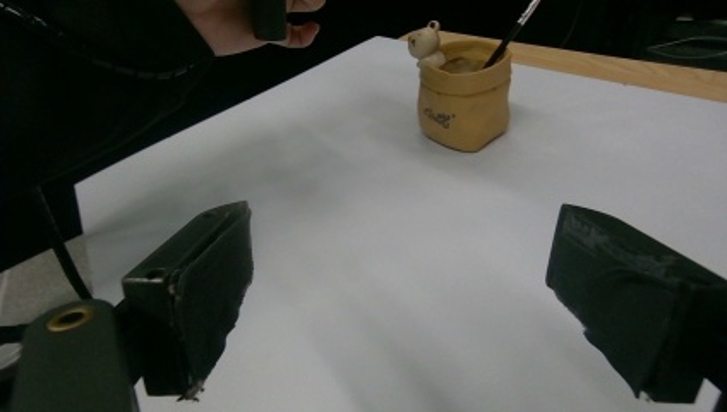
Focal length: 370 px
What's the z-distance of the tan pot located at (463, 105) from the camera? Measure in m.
approx. 0.310m
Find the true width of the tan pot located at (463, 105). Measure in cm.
approx. 7.6cm
